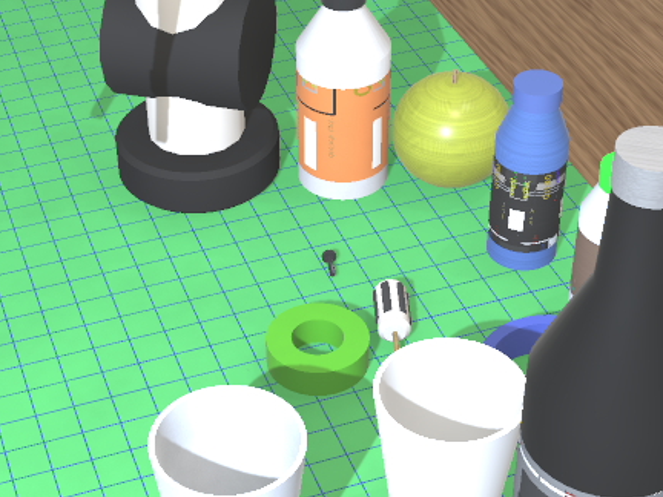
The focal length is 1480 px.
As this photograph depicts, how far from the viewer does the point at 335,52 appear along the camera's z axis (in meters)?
0.97

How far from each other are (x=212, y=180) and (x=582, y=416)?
0.45 meters

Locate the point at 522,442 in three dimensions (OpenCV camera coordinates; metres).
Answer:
(0.083, 0.085, 0.651)

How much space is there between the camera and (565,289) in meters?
0.96

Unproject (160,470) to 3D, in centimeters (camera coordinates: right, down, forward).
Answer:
(-8.1, 10.6, 69.9)

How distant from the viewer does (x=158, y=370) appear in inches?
35.52

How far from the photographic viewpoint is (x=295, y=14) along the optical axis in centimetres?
123.9

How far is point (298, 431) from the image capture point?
723mm

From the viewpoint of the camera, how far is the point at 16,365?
0.91 meters

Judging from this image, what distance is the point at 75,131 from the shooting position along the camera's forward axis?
110.6cm

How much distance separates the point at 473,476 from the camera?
0.74 m

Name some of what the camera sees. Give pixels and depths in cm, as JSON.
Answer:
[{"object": "bottle", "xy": [611, 422], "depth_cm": 60.1}, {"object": "screwdriver", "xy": [392, 312], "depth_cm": 91.3}]
